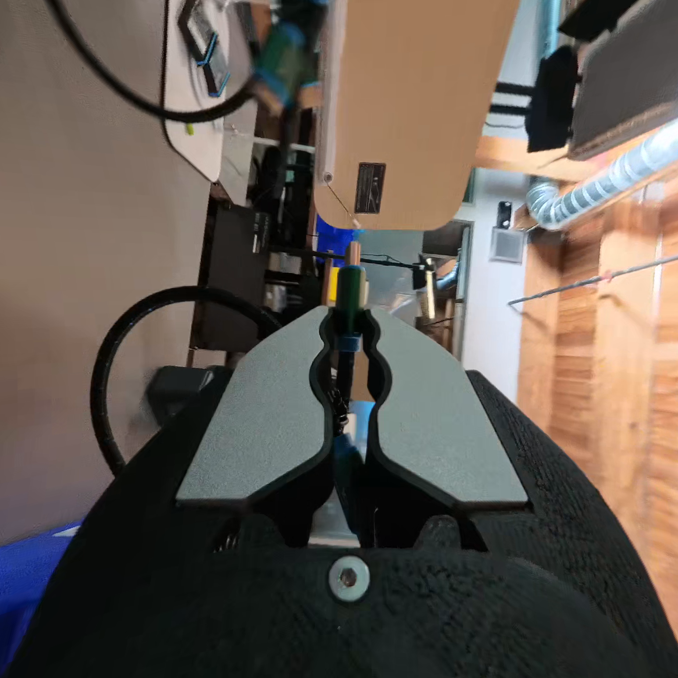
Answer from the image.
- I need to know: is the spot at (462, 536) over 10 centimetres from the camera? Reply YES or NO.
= NO
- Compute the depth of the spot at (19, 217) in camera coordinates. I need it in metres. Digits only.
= 0.218
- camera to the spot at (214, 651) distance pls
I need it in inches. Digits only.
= 1.8
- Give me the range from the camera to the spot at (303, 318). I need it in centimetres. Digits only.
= 11.8
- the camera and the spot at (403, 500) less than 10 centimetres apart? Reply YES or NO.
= YES
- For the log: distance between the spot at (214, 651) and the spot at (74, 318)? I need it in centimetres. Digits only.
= 29.7
